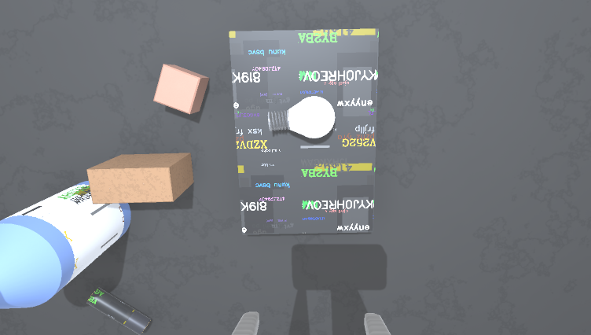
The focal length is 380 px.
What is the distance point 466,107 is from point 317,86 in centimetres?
14.8

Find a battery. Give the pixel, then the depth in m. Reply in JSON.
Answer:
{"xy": [119, 311], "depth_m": 0.398}

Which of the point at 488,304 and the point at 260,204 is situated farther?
the point at 488,304

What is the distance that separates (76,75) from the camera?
357 millimetres

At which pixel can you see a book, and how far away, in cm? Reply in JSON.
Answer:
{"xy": [291, 162], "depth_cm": 34.0}

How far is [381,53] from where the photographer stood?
34.5 centimetres

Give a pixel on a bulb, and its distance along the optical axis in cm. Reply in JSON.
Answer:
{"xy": [305, 118], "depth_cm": 29.8}

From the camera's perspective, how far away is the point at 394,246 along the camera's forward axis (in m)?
0.391

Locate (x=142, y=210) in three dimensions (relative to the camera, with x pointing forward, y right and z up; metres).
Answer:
(0.388, -0.156, -0.044)

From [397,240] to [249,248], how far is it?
0.510ft

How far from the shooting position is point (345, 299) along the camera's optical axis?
1.334ft

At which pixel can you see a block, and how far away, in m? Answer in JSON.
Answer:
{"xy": [181, 89], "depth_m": 0.325}

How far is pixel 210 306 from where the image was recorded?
41.2 cm

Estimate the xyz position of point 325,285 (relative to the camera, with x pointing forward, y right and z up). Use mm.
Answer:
(403, 33, -127)

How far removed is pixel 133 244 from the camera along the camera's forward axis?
0.397 metres

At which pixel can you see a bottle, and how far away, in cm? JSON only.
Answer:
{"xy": [43, 248], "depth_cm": 27.1}

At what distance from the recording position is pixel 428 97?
13.92 inches

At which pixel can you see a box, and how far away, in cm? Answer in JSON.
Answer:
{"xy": [141, 178], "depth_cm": 31.5}

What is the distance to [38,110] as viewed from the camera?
14.41 inches

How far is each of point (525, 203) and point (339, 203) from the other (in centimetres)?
19.6

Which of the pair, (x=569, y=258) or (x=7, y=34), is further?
(x=569, y=258)

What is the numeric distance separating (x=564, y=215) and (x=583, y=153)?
6.5cm
